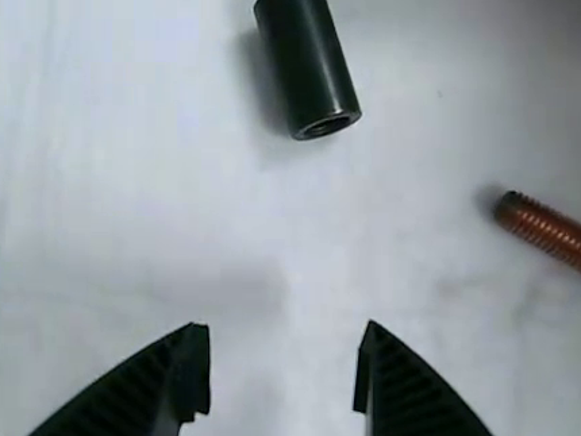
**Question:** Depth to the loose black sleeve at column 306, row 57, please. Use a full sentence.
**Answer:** Seen from the camera, the loose black sleeve at column 306, row 57 lies at a depth of 15.6 centimetres.

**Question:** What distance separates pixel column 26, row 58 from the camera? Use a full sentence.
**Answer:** Seen from the camera, pixel column 26, row 58 lies at a depth of 17.2 centimetres.

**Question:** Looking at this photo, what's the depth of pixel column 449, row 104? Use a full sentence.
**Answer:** Along the camera's viewing axis, pixel column 449, row 104 is 17.5 centimetres out.

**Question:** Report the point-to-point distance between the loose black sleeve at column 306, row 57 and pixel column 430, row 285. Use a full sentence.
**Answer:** The loose black sleeve at column 306, row 57 and pixel column 430, row 285 sit about 6.8 centimetres from each other.

